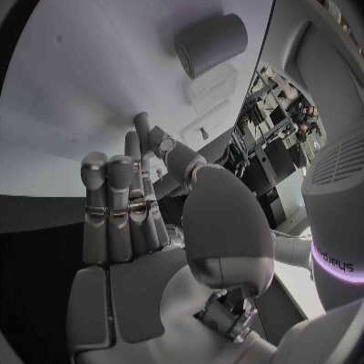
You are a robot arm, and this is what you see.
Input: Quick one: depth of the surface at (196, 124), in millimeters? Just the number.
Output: 219
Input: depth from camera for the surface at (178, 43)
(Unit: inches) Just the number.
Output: 3.0
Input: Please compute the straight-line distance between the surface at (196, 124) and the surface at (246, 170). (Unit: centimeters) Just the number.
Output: 116.1
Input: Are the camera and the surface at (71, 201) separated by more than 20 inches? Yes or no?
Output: No.
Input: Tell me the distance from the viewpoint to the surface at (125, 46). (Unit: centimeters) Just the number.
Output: 6.1
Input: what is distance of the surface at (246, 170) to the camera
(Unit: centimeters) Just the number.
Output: 118.1
